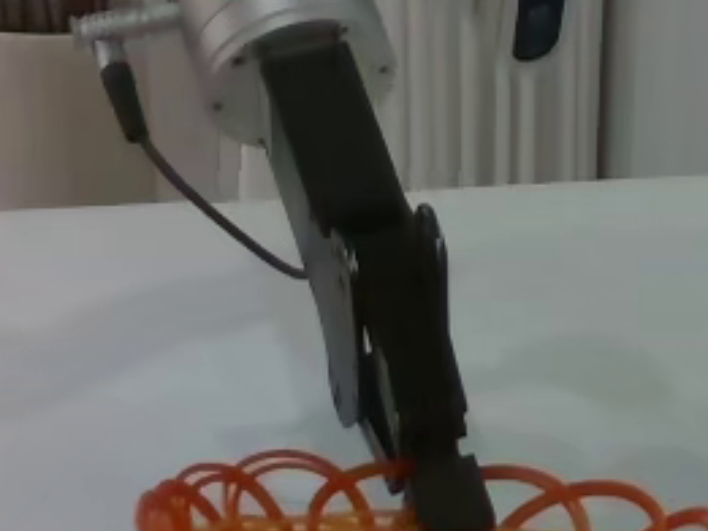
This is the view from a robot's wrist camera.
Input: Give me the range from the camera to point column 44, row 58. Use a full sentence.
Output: Looking through the camera, point column 44, row 58 is about 236 centimetres away.
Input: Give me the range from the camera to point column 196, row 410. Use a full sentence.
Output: Looking through the camera, point column 196, row 410 is about 60 centimetres away.
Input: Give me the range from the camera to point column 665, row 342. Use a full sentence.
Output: Looking through the camera, point column 665, row 342 is about 65 centimetres away.
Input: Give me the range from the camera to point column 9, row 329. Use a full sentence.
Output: Looking through the camera, point column 9, row 329 is about 68 centimetres away.
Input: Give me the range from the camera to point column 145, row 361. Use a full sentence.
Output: Looking through the camera, point column 145, row 361 is about 65 centimetres away.
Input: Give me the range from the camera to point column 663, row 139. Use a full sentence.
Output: Looking through the camera, point column 663, row 139 is about 190 centimetres away.
